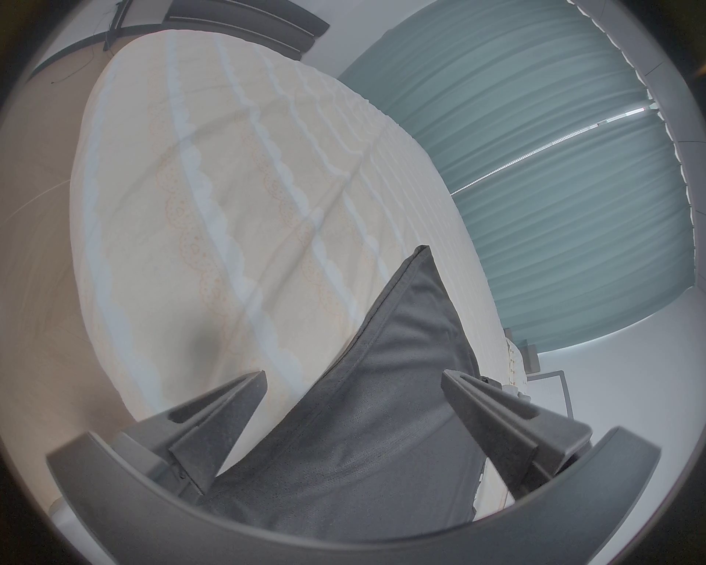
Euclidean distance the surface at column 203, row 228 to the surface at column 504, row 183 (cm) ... 174
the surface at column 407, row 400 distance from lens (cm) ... 18
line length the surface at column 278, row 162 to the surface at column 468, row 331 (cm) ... 50
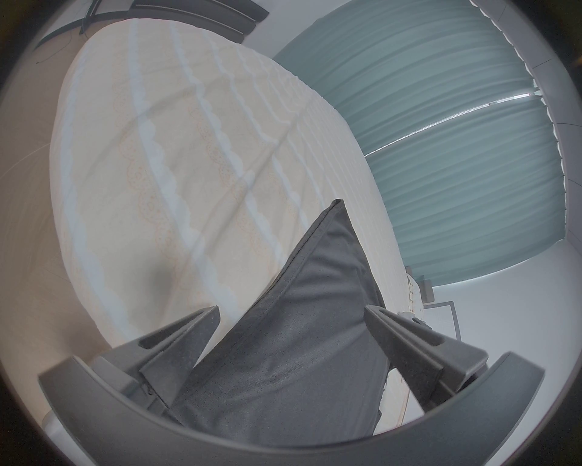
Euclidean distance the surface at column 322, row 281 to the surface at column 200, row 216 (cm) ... 17
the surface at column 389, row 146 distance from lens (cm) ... 121
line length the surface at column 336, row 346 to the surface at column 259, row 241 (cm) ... 20
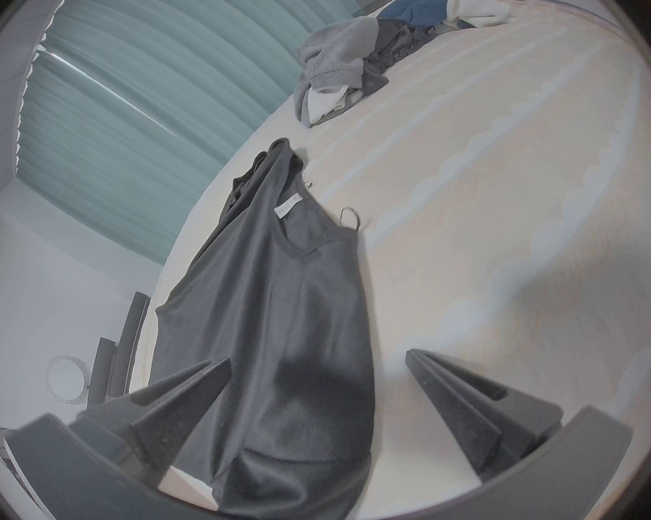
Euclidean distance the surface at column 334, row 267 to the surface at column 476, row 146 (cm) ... 13
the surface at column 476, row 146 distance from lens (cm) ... 11
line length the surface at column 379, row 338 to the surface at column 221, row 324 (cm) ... 18
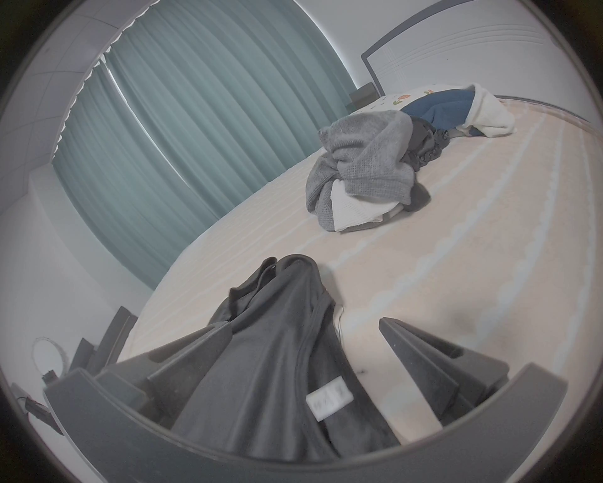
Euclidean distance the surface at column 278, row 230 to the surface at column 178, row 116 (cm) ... 153
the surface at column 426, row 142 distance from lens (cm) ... 23
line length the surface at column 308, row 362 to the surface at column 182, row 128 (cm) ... 171
